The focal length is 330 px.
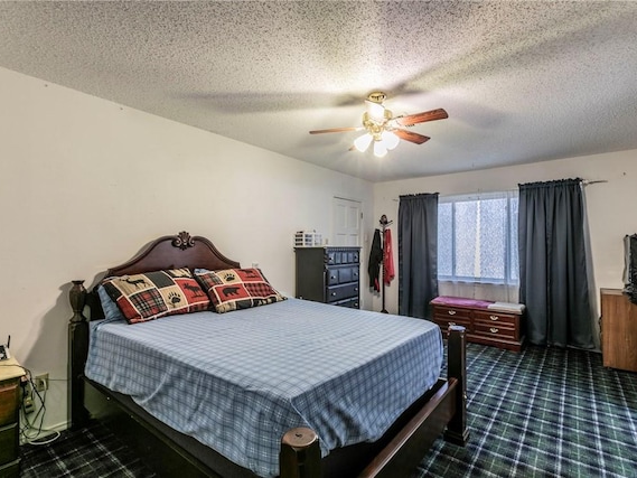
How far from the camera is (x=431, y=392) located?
2067 millimetres

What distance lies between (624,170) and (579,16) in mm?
3264

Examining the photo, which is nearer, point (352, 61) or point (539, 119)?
point (352, 61)

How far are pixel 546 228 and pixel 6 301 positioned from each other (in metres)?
5.36

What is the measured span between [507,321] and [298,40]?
12.8 ft

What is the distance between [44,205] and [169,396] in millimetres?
1691

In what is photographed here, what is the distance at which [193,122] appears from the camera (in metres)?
3.06

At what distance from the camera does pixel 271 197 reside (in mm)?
3927

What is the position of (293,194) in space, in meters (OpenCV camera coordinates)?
(-0.31, -0.58, 4.24)

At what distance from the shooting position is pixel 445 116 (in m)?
2.06

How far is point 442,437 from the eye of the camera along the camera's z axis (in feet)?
7.23

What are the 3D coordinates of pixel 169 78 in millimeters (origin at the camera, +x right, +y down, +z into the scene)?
(-1010, -1088, 2252)

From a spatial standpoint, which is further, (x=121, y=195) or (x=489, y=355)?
(x=489, y=355)

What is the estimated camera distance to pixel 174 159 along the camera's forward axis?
302 centimetres

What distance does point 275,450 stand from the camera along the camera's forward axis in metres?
1.16

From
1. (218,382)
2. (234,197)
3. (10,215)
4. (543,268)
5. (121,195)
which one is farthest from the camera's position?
(543,268)

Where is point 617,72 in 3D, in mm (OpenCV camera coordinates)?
(1877, -1047, 2037)

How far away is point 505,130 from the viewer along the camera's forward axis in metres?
3.13

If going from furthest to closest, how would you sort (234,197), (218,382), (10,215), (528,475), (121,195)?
(234,197)
(121,195)
(10,215)
(528,475)
(218,382)

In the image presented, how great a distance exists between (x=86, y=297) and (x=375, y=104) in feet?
7.88

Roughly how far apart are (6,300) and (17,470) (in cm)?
99

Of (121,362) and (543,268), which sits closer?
(121,362)

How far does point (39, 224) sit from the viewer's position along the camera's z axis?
2273mm
